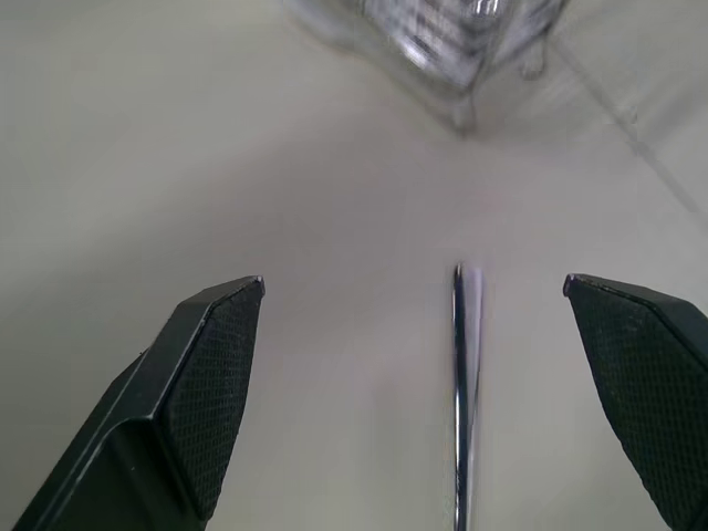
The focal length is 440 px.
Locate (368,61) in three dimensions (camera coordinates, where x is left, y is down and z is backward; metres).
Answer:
(-0.011, -0.107, -0.227)

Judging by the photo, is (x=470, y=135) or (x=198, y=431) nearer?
(x=198, y=431)

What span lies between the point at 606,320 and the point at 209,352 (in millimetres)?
75

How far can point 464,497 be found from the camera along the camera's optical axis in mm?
157

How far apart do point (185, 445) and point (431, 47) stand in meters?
0.20

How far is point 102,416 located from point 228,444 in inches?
0.97

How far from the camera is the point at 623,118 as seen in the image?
24.4cm

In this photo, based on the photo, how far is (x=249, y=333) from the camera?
9.1cm

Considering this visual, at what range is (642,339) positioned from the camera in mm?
75

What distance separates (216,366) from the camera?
7.4 cm

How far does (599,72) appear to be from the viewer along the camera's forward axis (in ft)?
0.83

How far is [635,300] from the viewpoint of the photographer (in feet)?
0.26

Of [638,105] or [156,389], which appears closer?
[156,389]

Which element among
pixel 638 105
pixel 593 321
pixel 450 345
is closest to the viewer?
pixel 593 321

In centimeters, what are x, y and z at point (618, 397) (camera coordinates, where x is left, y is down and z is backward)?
(-5.1, 2.5, -8.1)

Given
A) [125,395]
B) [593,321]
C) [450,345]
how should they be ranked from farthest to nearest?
[450,345]
[593,321]
[125,395]

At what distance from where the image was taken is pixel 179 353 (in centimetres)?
6.6

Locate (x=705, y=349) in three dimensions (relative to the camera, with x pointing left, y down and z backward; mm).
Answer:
(-53, 12, -64)

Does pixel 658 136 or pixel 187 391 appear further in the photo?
pixel 658 136

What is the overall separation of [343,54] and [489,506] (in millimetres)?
217

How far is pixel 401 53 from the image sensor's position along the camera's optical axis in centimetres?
21.6

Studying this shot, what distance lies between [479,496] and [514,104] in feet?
0.63

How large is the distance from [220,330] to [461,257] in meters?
0.14
